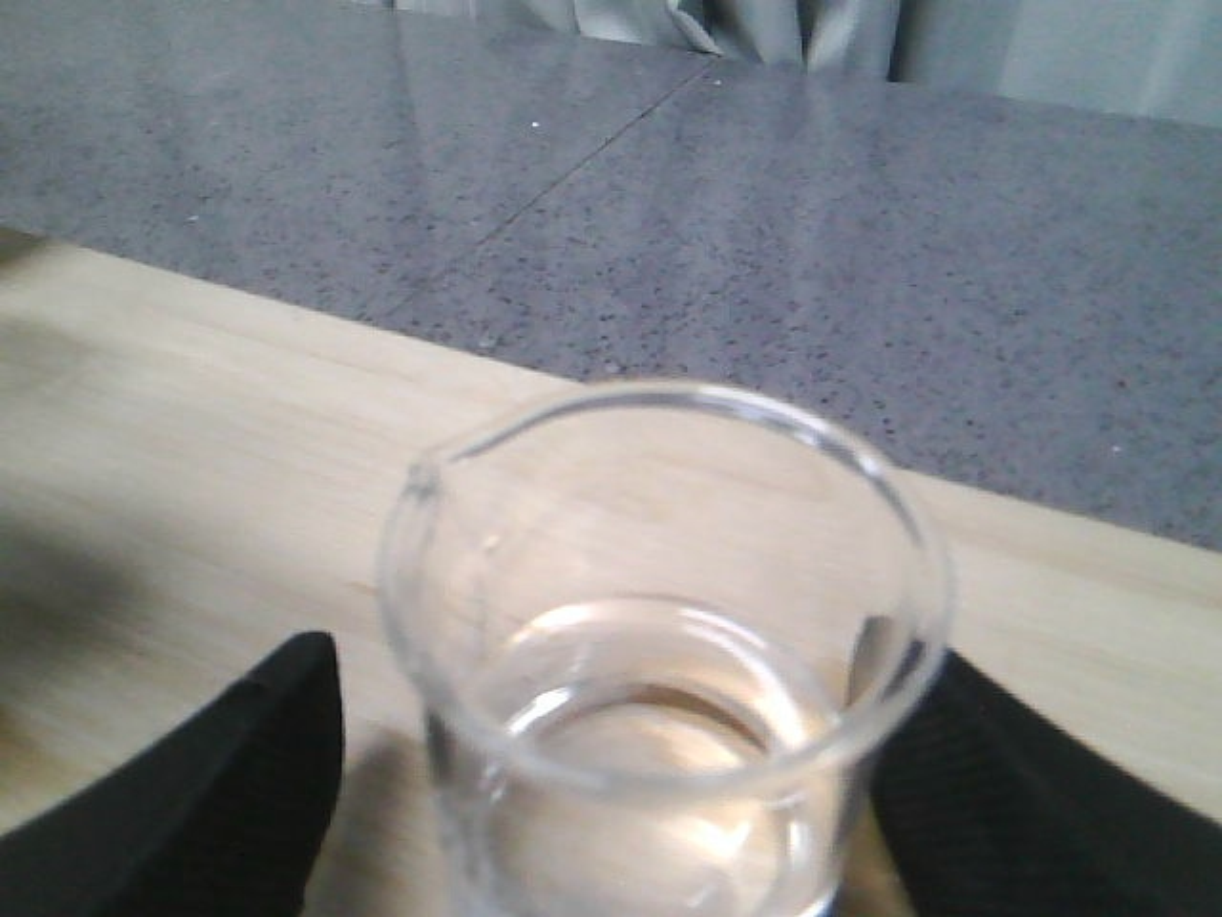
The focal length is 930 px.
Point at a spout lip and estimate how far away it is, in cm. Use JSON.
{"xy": [863, 726], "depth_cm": 11.1}
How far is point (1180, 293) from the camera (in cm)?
28.9
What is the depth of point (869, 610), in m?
0.143
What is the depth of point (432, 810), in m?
0.125
